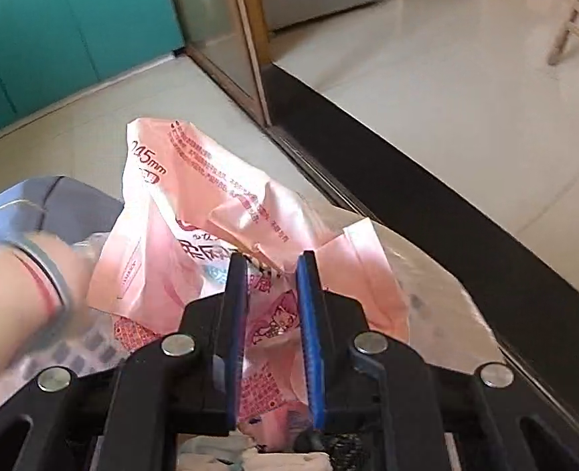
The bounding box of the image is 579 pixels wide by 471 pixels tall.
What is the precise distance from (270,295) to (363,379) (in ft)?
0.19

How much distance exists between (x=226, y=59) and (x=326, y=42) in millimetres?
527

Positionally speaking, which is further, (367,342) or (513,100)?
(513,100)

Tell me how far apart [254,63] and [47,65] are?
1.03m

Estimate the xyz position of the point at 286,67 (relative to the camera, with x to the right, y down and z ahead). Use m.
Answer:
(-0.010, -0.620, 1.441)

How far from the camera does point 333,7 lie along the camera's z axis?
171.0 cm

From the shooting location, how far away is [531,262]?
2.313ft

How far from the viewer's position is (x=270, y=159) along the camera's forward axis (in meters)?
1.08

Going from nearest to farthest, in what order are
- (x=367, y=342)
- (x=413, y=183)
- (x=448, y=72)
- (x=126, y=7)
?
1. (x=367, y=342)
2. (x=413, y=183)
3. (x=448, y=72)
4. (x=126, y=7)

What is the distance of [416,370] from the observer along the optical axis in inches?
2.99

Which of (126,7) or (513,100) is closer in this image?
(513,100)

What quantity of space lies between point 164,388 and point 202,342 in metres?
0.02

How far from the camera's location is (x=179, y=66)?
5.272 feet

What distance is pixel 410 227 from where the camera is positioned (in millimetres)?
832

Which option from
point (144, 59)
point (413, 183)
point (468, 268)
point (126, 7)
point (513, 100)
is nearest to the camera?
point (468, 268)

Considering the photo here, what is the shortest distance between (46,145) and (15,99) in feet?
1.11

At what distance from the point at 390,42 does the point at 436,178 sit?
0.84 meters

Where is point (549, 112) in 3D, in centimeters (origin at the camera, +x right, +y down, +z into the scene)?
(78.5, -33.1, 101.9)

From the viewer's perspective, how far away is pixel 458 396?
76 millimetres

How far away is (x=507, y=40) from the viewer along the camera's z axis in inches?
53.83

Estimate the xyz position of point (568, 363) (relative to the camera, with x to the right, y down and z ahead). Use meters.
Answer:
(0.464, 0.238, 0.557)

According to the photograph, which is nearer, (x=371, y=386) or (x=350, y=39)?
(x=371, y=386)

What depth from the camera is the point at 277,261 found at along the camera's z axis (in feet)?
0.43
